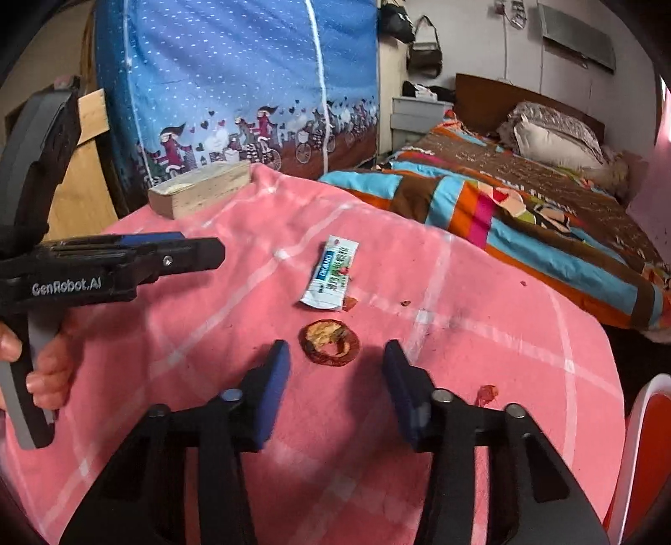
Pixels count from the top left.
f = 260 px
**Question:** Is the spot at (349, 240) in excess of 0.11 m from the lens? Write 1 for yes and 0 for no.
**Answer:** 1

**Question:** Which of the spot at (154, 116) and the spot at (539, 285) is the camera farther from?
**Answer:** spot at (154, 116)

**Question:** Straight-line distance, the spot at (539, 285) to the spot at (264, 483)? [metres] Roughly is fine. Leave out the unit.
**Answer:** 0.22

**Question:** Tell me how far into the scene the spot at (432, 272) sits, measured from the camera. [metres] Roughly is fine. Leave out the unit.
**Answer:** 0.17

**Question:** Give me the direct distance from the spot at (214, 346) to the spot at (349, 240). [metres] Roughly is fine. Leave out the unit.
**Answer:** 0.13

